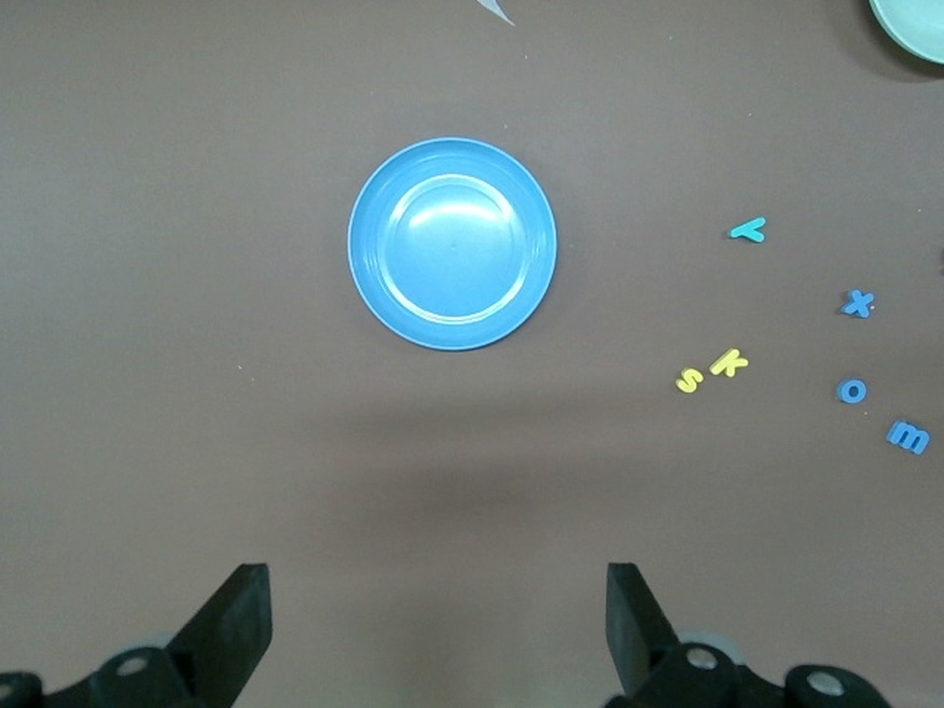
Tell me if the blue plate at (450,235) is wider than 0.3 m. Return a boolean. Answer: false
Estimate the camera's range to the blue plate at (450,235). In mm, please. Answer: 556 mm
